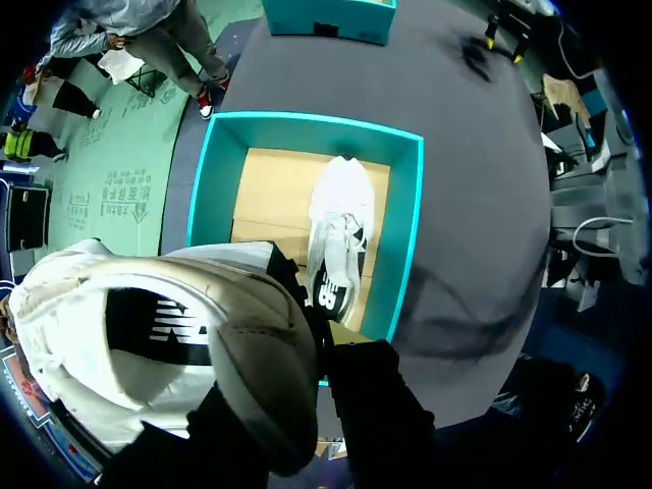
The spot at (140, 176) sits 118.2 cm from the camera.
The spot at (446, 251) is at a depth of 39.2 cm.
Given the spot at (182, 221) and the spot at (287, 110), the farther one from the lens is the spot at (182, 221).
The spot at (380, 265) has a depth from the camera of 35.7 cm.
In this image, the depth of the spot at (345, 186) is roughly 31.0 cm.
